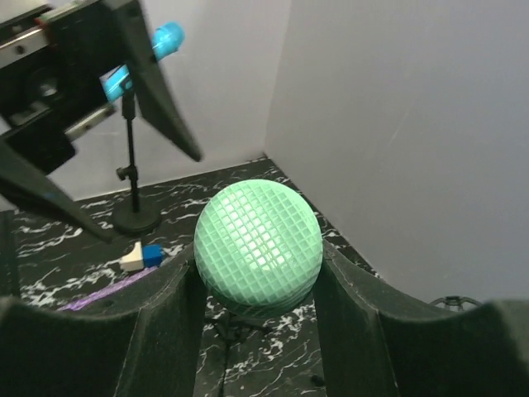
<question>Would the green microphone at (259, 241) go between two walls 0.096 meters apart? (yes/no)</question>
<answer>yes</answer>
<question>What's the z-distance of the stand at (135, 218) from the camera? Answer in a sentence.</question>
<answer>Seen from the camera, the stand at (135, 218) lies at a depth of 0.761 meters.</answer>
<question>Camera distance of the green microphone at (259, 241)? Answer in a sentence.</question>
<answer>From the viewpoint of this photo, the green microphone at (259, 241) is 0.102 meters away.</answer>
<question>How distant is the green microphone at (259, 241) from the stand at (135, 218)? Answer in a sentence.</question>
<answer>Measured point to point, the stand at (135, 218) and the green microphone at (259, 241) are 0.726 meters apart.</answer>
